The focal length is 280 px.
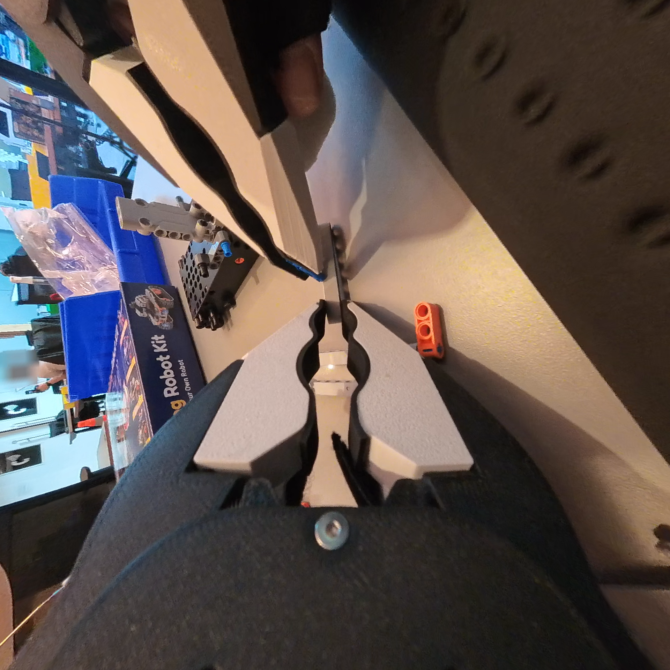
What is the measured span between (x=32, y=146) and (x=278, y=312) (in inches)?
121.67

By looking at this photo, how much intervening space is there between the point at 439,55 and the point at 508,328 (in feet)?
0.309

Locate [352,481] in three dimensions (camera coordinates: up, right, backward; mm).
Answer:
(-76, 9, -146)

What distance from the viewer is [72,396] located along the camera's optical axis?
17.95 inches

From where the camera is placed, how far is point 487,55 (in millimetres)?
83

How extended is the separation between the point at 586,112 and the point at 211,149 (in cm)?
11.9

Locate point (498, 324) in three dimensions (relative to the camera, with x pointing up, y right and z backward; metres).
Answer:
(0.004, 0.059, -0.102)

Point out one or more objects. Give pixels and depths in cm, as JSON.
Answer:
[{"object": "thin grey beam", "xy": [328, 290], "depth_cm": 15.1}, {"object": "small blue pin", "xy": [303, 270], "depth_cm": 13.7}]

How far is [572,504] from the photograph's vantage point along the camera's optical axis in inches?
3.56

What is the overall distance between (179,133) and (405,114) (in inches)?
3.49

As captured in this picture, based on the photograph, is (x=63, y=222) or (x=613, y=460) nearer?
(x=613, y=460)

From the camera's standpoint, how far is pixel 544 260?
0.269 feet

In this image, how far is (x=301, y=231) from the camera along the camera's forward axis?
0.380ft

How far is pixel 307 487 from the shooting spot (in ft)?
0.625

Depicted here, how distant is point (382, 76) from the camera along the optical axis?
11.9cm

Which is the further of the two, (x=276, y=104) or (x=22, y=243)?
(x=22, y=243)

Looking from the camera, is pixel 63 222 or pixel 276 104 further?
pixel 63 222

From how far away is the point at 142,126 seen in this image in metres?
0.103
